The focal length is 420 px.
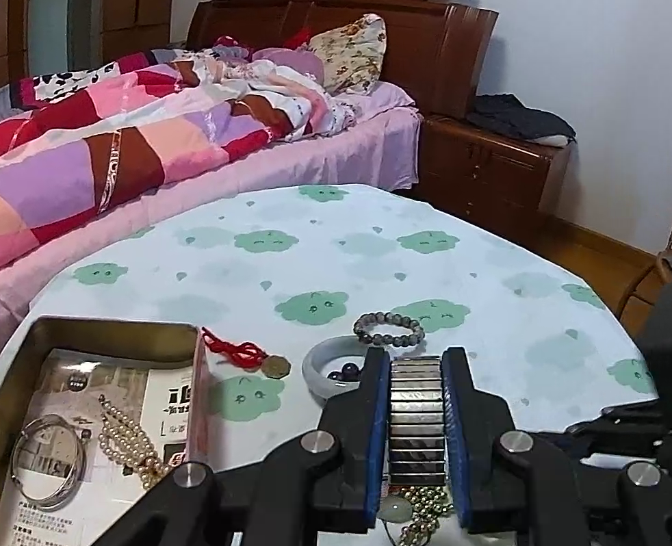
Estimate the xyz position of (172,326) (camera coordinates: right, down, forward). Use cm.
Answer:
(-12.1, 4.0, 29.2)

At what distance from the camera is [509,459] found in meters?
0.071

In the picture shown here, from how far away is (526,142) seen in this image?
1361 millimetres

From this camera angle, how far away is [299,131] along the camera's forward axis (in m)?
1.234

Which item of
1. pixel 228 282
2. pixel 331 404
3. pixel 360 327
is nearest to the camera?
pixel 331 404

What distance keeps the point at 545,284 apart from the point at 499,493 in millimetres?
389

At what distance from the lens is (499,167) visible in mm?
1393

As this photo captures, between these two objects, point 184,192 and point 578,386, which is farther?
point 184,192

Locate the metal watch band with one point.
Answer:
(417, 421)

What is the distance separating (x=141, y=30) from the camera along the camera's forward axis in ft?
8.870

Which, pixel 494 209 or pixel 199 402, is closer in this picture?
pixel 199 402

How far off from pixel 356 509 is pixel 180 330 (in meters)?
0.256

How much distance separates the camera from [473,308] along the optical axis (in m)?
0.380

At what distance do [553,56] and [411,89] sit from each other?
2.047 feet

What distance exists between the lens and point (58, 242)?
70.8cm

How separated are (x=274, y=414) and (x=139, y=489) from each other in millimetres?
112

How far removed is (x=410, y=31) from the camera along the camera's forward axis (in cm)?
152.7

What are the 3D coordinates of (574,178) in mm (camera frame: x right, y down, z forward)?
(1010, -405, 1563)
